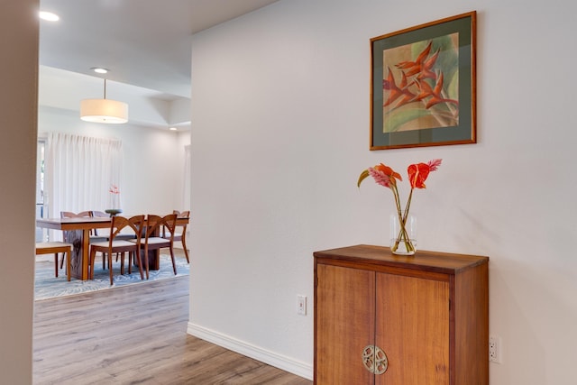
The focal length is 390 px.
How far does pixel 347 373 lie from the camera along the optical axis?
5.87ft

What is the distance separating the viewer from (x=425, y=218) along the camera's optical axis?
200 centimetres

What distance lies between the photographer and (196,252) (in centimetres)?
321

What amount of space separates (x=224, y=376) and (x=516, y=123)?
2143mm

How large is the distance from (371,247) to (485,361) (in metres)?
0.72

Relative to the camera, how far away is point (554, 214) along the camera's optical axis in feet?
5.41

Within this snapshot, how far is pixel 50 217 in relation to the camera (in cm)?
638

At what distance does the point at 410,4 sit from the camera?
2080mm

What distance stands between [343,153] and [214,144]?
1.21 meters

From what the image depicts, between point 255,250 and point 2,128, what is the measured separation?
1.89m

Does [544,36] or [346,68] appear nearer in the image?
[544,36]

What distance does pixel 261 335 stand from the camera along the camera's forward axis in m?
2.71

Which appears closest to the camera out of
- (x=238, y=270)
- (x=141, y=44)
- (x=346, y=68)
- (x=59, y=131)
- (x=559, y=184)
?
(x=559, y=184)

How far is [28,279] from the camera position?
1.10m

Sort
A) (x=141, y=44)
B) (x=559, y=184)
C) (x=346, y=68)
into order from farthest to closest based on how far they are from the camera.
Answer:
(x=141, y=44) → (x=346, y=68) → (x=559, y=184)

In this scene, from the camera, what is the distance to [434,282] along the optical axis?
154 cm

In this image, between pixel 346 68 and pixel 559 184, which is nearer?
pixel 559 184

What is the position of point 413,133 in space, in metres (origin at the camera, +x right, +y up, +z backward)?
(0.65, 0.31, -2.04)

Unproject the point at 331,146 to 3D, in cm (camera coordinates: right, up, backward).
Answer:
(26, 28, -237)

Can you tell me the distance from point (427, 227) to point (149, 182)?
22.7 ft

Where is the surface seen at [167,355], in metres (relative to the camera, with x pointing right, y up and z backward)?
(-0.85, -1.15, -2.73)

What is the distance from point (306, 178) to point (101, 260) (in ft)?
17.9
